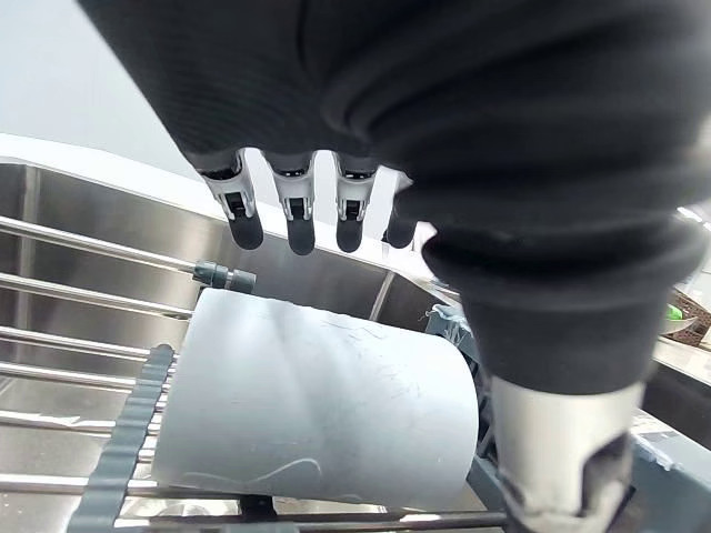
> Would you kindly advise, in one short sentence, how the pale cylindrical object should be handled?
Grip it gently around its curved side so that it doesn't roll or slip.
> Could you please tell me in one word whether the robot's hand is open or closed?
Open
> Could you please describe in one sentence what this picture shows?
A black robotic hand with silver-grey parts reaches over a pale cylindrical object lying on its side on a metal rack over a stainless steel sink.
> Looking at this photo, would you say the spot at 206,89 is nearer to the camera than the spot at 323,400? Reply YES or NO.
YES
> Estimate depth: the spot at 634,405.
7.2cm
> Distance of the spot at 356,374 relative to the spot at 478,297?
6.0cm
